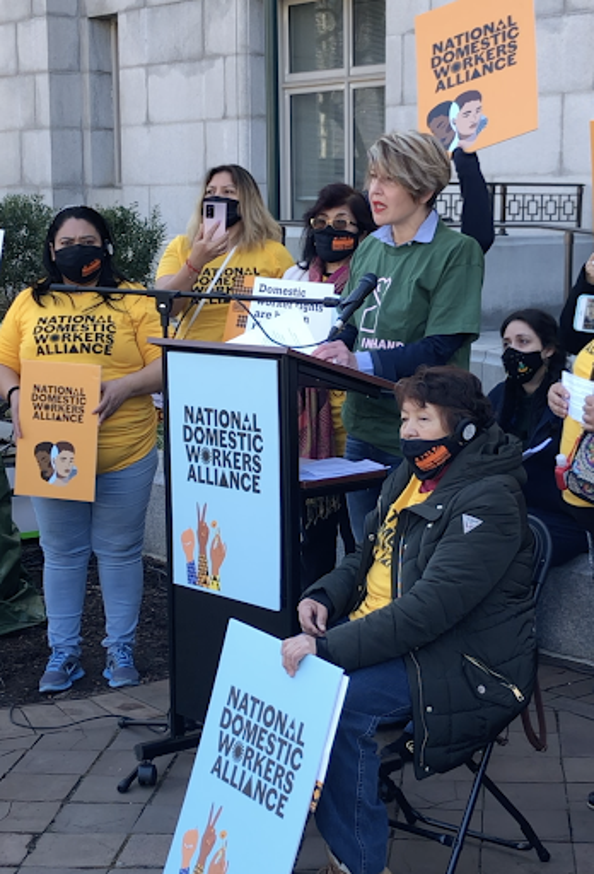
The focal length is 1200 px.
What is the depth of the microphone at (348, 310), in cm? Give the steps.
Edges: (376, 276), (326, 339)
Actual size across the line of sight ≈ 22.9 cm
Size in pixels = sqrt((376 - 326)^2 + (339 - 276)^2) = 80 px
Distance = focal length * actual size / size in pixels = 1200 * 22.9 / 80 = 343.5 cm
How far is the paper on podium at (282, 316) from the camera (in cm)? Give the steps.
Edges: (248, 307), (335, 319)
Actual size across the line of sight ≈ 30.6 cm
Size in pixels = sqrt((335 - 248)^2 + (319 - 307)^2) = 88 px
Distance = focal length * actual size / size in pixels = 1200 * 30.6 / 88 = 417.3 cm
